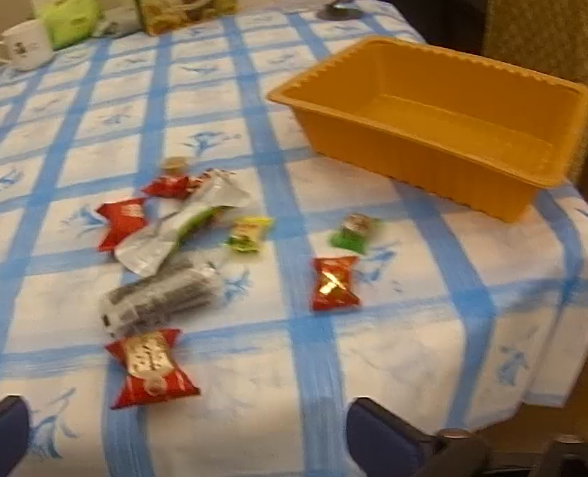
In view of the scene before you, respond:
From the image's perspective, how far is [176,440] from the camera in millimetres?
293

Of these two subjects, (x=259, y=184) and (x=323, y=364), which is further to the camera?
(x=259, y=184)

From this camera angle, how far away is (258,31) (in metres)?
0.861

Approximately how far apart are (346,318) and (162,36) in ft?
2.437

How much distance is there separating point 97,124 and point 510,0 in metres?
0.950

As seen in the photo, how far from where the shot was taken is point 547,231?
413 mm

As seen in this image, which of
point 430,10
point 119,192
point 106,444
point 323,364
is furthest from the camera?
point 430,10

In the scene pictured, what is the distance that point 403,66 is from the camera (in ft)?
1.940

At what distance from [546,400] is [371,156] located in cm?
28.1

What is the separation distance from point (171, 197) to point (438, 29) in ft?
3.778

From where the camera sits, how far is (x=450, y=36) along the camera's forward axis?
1377 mm

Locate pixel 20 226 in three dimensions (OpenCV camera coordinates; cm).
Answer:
(-26.5, -1.5, 47.0)

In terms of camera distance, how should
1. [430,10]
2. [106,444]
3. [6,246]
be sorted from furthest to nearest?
[430,10], [6,246], [106,444]

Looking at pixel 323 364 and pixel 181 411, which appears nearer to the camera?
pixel 181 411

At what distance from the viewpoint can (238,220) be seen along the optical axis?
42.9 centimetres

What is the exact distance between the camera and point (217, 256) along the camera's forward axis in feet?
1.355

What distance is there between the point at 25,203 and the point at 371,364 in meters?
0.390

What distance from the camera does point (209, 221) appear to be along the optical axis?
431 millimetres

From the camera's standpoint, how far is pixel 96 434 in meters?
0.292

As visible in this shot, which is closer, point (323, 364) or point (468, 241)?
point (323, 364)

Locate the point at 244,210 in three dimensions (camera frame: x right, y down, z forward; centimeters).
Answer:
(-4.2, -2.4, 45.6)

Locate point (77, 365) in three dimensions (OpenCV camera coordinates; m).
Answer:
(-0.146, 0.087, 0.331)

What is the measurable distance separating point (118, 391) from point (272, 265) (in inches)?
5.91
